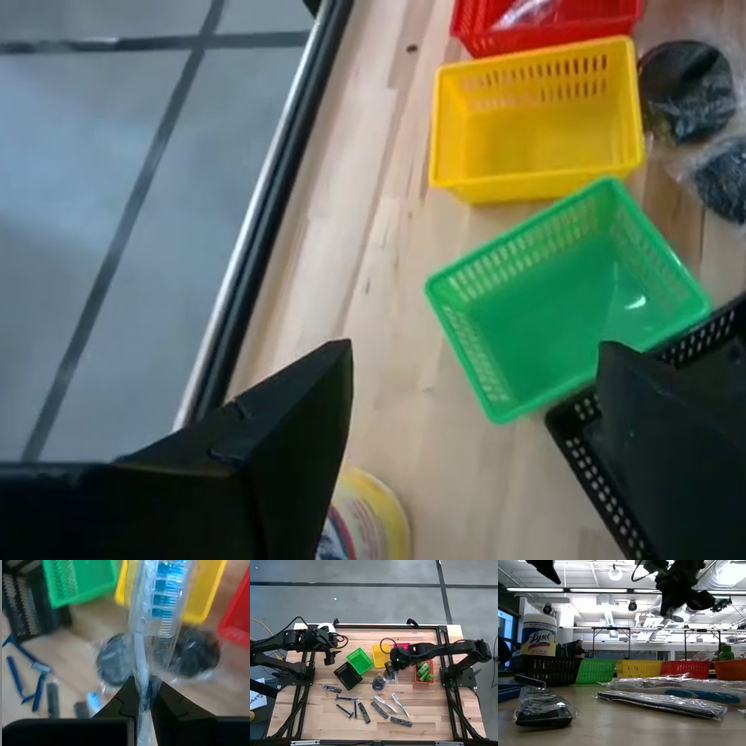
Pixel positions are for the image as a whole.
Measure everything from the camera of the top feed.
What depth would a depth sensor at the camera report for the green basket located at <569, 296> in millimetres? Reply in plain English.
378 mm, roughly.

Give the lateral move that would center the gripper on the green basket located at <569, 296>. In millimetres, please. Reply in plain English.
93 mm to the right, more or less.

